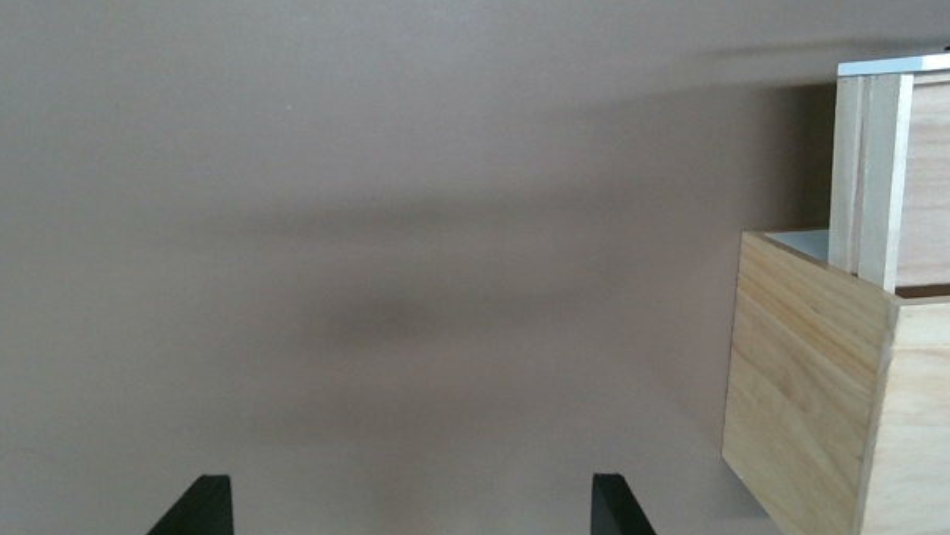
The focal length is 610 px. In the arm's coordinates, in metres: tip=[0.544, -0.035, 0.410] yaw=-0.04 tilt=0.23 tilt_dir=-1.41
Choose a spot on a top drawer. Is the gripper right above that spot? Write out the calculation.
Top drawer: at (891, 211)
Spot straight below the gripper: (420, 185)
Offset right in the image ≈ 0.325 m
Offset up in the image ≈ 0.005 m, after correcting for the viewing angle (in raw pixels, the point is below the landing spot)
Image right, in the arm's axes = (cos(yaw), sin(yaw)) = (cos(-0.04), sin(-0.04)) = (0.999, -0.040)
Image up, in the arm's axes = (-sin(yaw), cos(yaw)) = (0.040, 0.999)
Move = offset right × image right + offset up × image up = 0.325 × (0.999, -0.040) + 0.005 × (0.040, 0.999) = (0.325, -0.008) m
Goal = tip + move = (0.544, -0.035) + (0.325, -0.008) = (0.869, -0.043) m
Distance to move = √(0.325² + (-0.008)²) = 0.325 m
Lined up (within 0.02 m)? 0.325 ≥ 0.02, so no
